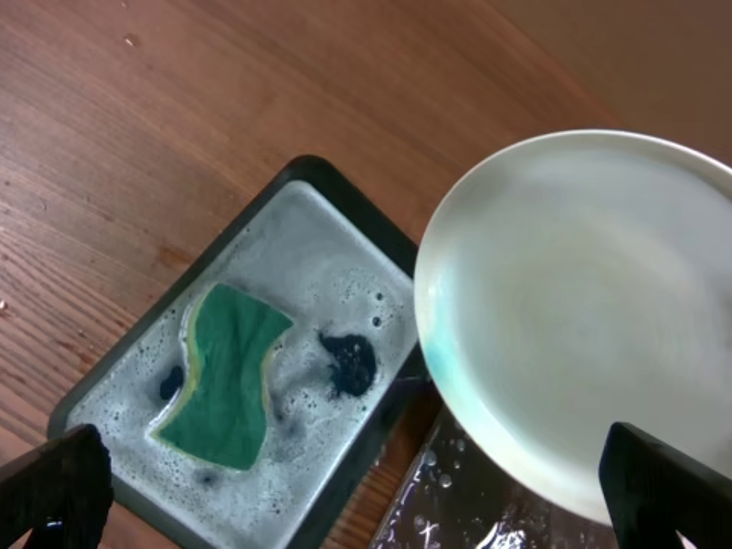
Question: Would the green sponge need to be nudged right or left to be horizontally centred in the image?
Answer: right

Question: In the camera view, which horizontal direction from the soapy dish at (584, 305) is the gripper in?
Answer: left

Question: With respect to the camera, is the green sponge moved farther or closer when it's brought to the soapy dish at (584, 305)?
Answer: closer

